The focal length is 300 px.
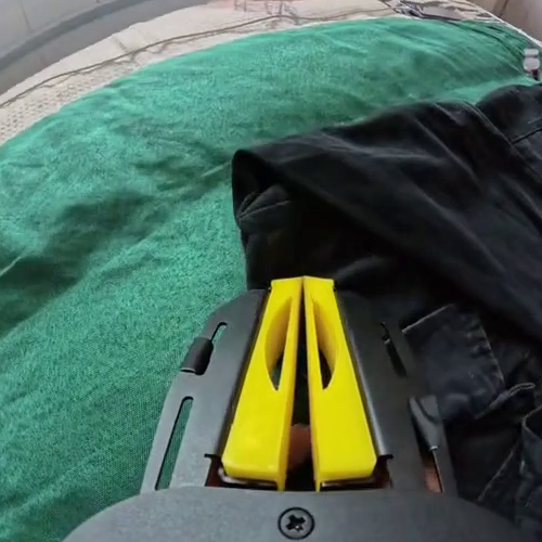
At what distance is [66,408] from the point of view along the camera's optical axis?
148 millimetres

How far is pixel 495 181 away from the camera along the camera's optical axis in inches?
8.49

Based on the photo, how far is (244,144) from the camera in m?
0.231

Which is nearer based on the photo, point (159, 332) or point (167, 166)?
point (159, 332)

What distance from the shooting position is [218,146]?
0.749 feet

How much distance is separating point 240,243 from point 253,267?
21 millimetres

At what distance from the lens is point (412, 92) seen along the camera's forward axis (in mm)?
287

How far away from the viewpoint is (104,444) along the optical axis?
139 millimetres

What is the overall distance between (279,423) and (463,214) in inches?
8.13

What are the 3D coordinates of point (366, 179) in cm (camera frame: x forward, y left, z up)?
(18.5, -6.0, 6.0)

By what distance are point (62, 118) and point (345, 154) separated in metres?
0.269

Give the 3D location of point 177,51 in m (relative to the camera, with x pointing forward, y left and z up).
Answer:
(0.326, 0.126, 0.278)

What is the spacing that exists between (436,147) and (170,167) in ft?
0.674

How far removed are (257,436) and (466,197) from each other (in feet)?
0.749

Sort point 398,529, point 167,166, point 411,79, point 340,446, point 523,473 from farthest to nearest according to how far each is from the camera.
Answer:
point 411,79
point 167,166
point 523,473
point 340,446
point 398,529

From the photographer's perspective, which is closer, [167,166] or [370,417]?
[370,417]

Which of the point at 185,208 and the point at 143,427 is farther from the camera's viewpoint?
the point at 185,208

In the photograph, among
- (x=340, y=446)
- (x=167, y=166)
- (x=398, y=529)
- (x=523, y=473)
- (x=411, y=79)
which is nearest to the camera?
(x=398, y=529)

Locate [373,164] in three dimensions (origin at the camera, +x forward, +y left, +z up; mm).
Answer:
(187, -66, 71)

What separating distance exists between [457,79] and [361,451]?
1.493ft

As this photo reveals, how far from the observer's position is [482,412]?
0.444 feet

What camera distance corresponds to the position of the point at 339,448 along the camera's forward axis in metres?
0.062

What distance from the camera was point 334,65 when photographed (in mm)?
284
